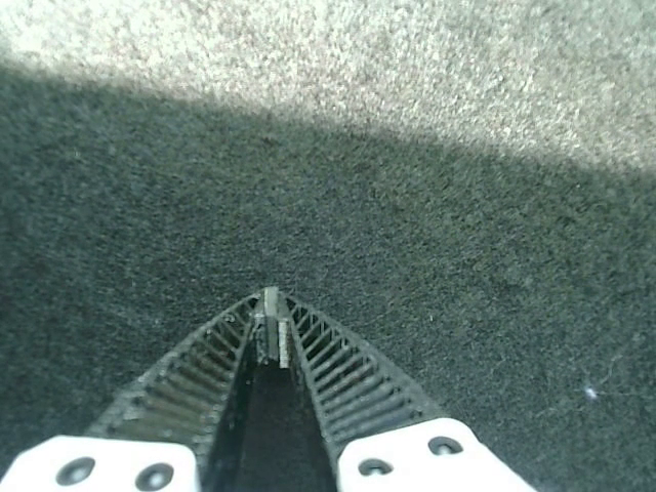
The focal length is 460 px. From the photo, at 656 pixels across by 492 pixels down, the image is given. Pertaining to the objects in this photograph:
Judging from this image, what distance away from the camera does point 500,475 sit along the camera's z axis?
0.228ft

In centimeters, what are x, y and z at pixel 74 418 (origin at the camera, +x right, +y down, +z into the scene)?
(-6.4, 4.8, 12.4)

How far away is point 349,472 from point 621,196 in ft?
0.355

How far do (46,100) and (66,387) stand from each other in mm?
76

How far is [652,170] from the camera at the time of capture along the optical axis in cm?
12.8

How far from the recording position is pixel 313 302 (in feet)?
0.413

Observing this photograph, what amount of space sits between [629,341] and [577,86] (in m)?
0.071

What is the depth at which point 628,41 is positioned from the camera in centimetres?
12.7

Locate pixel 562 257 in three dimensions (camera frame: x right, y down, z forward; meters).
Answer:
(0.067, 0.005, 0.128)

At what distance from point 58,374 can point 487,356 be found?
11.5 centimetres

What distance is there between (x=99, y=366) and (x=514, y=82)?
0.440 feet

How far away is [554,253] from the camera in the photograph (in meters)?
0.128

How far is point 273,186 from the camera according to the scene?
0.125 m

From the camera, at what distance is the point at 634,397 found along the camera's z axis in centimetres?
12.9

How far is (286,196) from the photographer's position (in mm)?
125

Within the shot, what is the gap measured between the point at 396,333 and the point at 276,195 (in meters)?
0.050

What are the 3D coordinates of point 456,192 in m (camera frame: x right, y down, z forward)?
(0.038, -0.013, 0.127)

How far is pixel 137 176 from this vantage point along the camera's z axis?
0.124m
